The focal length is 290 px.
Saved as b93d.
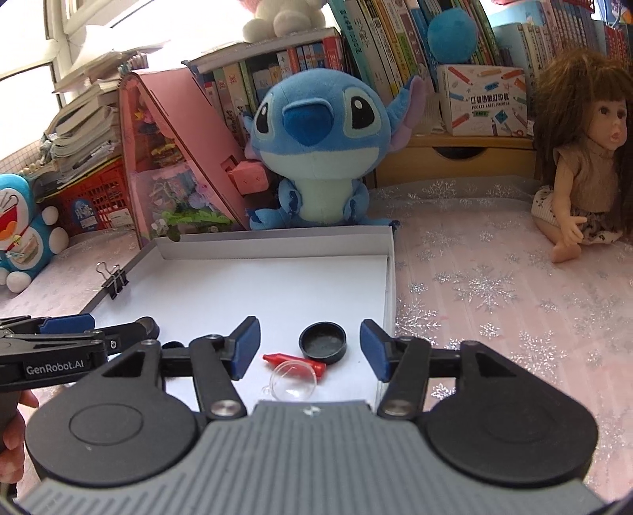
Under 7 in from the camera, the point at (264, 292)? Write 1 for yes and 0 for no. 0
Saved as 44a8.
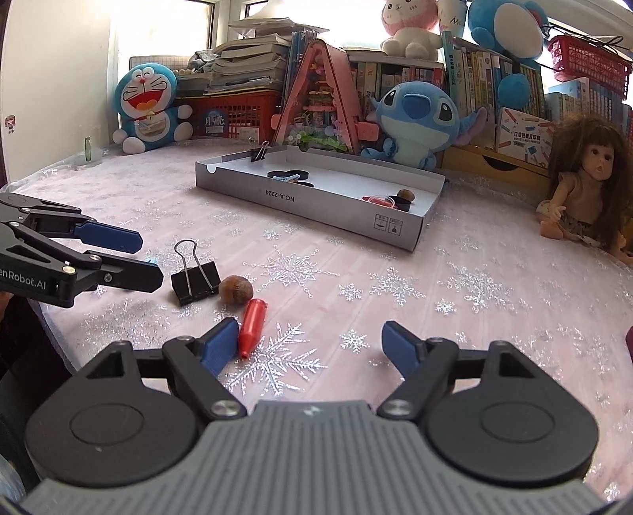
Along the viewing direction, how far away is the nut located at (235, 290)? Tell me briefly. Roughly 7.1 in from the viewpoint.
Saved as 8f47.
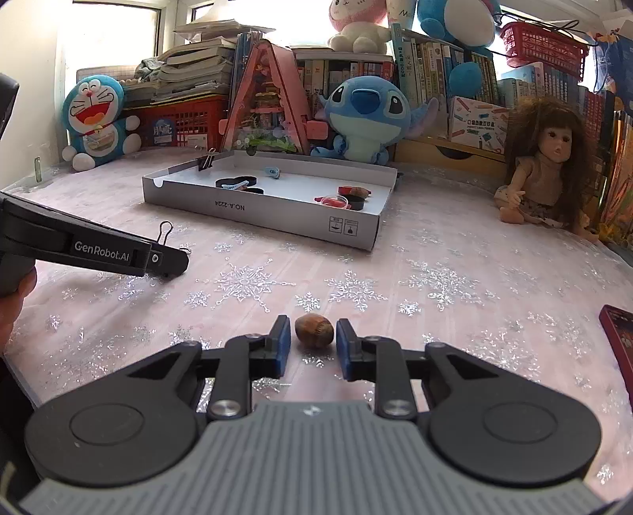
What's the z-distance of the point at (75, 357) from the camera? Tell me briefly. 5.1 in, roughly.
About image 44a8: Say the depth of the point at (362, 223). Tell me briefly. Estimated at 11.1 in.
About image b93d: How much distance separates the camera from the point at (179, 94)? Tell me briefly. Estimated at 11.4 in.
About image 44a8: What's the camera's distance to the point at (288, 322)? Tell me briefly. About 7.1 in from the camera.
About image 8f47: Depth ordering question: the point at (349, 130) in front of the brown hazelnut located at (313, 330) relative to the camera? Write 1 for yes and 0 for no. 0
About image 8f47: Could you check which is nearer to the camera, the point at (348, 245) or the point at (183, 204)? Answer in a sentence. The closer one is the point at (348, 245).
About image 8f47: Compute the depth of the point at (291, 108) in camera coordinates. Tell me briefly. Depth: 18.3 in.
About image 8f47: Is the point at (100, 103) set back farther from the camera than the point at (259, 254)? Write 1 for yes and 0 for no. 1
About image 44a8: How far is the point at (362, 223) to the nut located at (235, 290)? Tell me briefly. 5.8 in
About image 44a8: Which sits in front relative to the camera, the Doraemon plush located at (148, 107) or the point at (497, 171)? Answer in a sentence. The point at (497, 171) is closer to the camera.
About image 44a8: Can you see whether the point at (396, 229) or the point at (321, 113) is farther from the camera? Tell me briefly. Looks like the point at (321, 113).
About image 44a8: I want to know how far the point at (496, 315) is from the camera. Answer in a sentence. Its depth is about 7.6 in.
